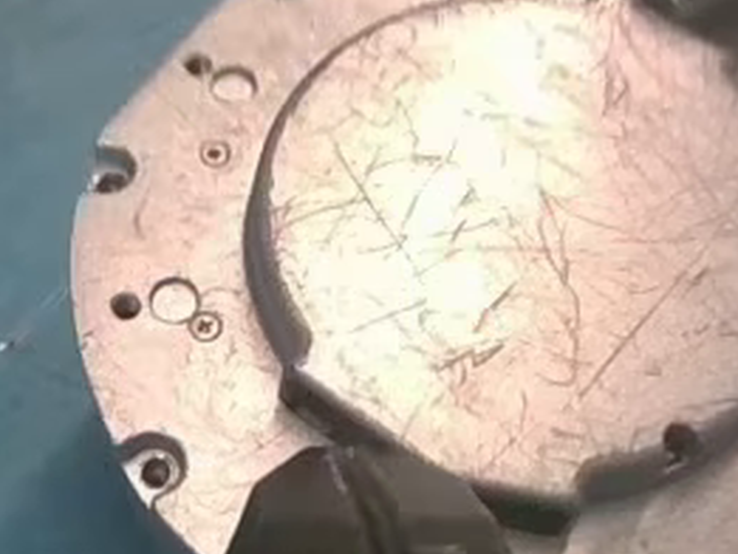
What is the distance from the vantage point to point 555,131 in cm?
12.6

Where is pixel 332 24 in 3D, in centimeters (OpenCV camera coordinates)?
(-0.5, -3.0, 13.8)

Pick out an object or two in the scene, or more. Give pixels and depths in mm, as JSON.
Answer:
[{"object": "lid", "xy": [530, 238], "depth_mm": 118}]

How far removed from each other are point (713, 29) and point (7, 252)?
0.367ft

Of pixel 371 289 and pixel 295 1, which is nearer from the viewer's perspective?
pixel 371 289

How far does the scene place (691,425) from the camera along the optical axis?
0.11m

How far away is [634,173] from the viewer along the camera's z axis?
12.4 cm

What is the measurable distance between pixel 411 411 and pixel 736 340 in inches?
1.33

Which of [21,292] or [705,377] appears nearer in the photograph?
[705,377]

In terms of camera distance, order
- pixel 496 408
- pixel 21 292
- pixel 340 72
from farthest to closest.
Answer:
pixel 21 292 → pixel 340 72 → pixel 496 408

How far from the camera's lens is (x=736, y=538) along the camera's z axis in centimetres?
10.8

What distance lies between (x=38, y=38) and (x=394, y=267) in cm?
15.2

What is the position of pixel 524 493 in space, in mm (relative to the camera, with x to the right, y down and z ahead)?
(14, 20, 103)

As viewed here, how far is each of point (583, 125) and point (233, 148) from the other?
1.52 inches

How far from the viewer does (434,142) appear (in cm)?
12.3

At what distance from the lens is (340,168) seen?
120mm

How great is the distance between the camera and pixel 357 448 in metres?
0.11

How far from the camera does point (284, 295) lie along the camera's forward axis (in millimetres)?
112
